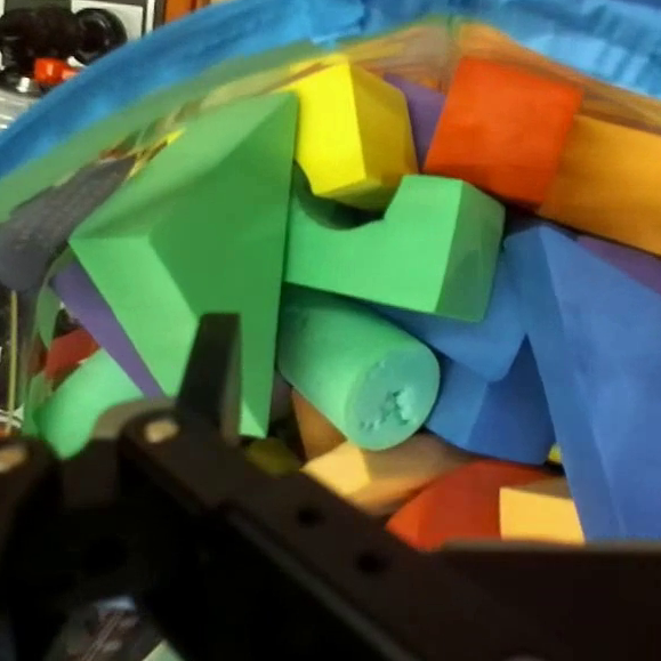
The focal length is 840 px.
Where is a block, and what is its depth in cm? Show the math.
Location: (405, 259)
Edges: (289, 219), (495, 256)
Apparent span = √((495 − 289)² + (256 − 219)²) = 209 px
Real span ≈ 6.3 cm
Distance = focal length × real span / apparent span = 840 × 6.3 / 209 = 25.3 cm
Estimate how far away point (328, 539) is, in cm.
8.6
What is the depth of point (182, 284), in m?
0.223
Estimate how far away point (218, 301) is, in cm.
23.3
